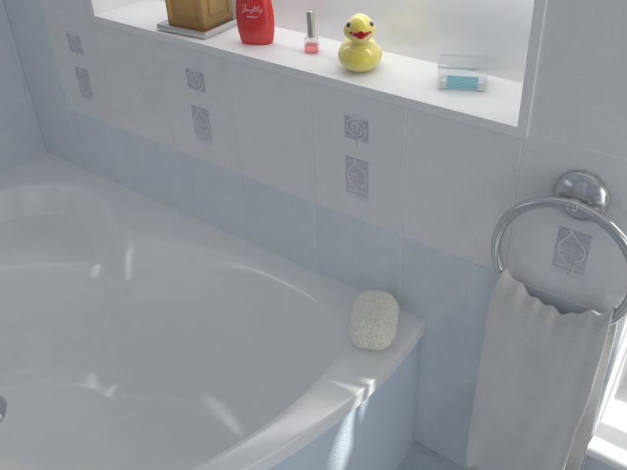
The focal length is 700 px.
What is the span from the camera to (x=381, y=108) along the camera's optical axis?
146 cm

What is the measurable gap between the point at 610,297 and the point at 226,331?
1.06 metres

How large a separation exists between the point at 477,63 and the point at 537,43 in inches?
9.0

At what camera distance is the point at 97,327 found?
2.11 meters

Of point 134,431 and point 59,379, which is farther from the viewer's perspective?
point 59,379

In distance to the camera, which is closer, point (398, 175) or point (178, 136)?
point (398, 175)

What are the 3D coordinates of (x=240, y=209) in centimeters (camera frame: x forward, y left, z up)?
(194, 20, 7)

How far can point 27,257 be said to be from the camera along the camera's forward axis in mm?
2123

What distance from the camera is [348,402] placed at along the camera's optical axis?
1.48 meters

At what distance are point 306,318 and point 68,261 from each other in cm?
78

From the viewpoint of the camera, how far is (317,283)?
1817 mm

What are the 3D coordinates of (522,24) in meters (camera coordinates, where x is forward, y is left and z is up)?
(1.38, -0.42, 0.42)

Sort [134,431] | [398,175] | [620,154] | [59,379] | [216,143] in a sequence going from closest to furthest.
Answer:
[620,154] → [398,175] → [216,143] → [134,431] → [59,379]

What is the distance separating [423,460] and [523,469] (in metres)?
0.35

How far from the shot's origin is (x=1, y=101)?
7.57ft

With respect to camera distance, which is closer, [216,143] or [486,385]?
[486,385]

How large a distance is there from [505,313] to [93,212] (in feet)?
4.57

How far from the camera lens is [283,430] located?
1.43 metres

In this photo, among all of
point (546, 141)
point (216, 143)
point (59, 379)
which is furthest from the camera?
point (59, 379)

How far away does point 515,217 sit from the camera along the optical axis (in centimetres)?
132

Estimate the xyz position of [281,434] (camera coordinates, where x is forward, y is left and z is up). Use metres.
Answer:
(1.42, 0.07, -0.40)

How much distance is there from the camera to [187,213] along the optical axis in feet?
6.95

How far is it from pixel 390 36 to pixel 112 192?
1.10 meters
